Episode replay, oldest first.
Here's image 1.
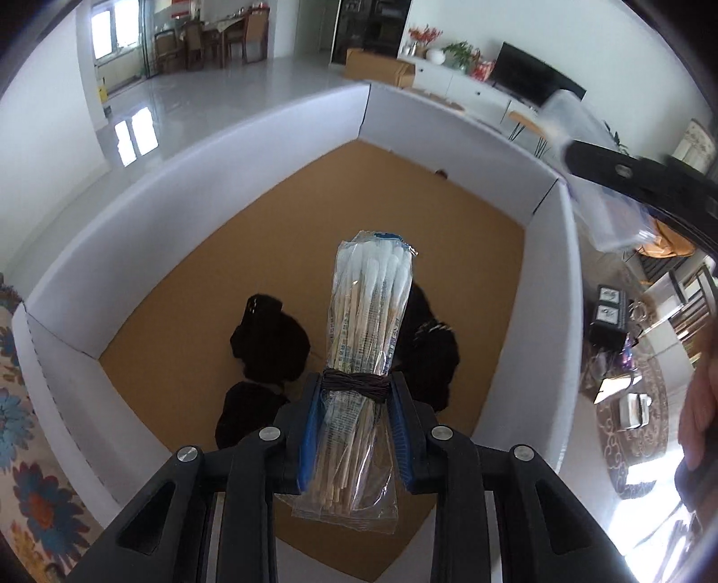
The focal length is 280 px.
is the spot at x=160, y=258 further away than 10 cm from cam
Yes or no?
yes
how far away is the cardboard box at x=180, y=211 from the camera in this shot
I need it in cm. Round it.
21 cm from the camera.
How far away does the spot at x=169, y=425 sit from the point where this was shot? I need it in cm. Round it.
17 cm from the camera.
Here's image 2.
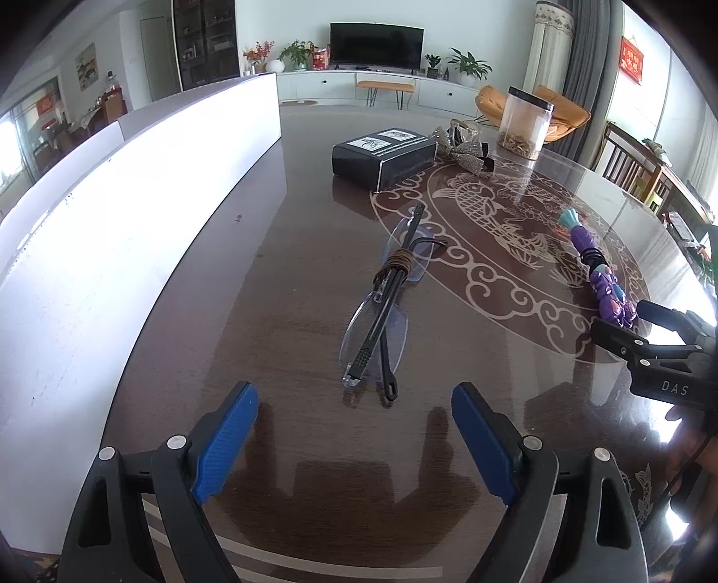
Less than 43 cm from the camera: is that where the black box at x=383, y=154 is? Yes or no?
yes
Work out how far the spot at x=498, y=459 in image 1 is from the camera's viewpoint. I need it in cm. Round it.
7 cm or so.
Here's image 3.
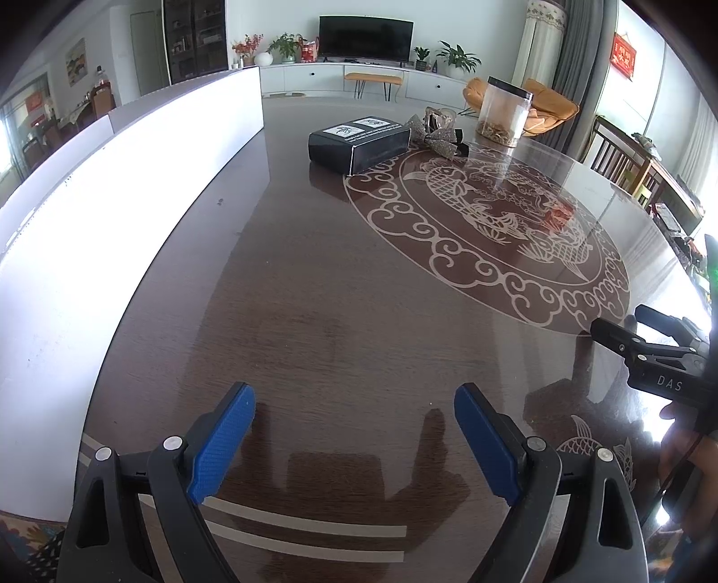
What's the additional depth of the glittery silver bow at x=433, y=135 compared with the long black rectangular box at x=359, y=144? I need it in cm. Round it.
About 6 cm.
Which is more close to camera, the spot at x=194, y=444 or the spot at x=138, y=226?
Pretty sure it's the spot at x=194, y=444.
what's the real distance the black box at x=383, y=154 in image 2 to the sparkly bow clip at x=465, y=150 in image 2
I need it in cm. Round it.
Approximately 13 cm.
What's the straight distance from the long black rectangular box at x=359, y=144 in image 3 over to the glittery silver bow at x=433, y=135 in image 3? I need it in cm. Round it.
13 cm
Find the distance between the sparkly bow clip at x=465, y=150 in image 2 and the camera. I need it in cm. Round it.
Maybe 26 cm.
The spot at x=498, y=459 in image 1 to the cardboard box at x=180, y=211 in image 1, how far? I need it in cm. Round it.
roughly 29 cm
